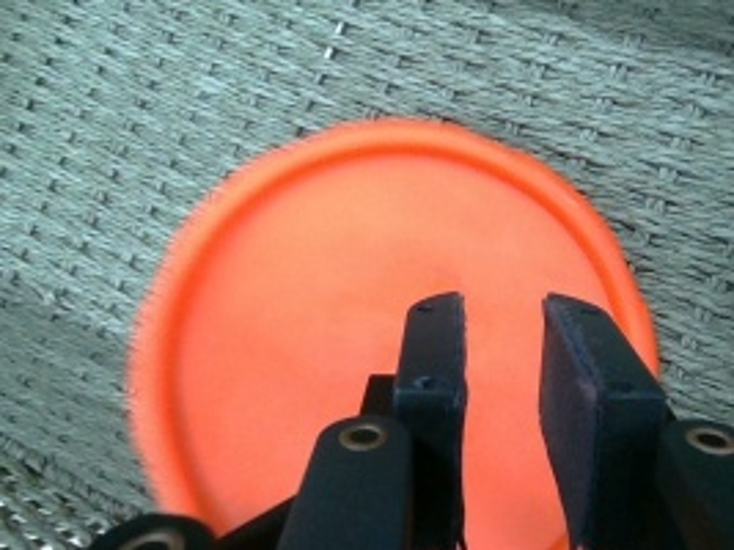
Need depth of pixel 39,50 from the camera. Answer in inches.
11.1 in, roughly.
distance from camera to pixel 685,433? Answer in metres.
Approximately 0.063 m.
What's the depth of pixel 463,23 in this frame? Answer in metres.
It's roughly 0.208 m from the lens.
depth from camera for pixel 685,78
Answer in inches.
Roughly 7.0 in from the viewpoint.
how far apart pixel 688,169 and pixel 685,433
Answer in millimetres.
~136 mm
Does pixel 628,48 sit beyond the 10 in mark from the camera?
No
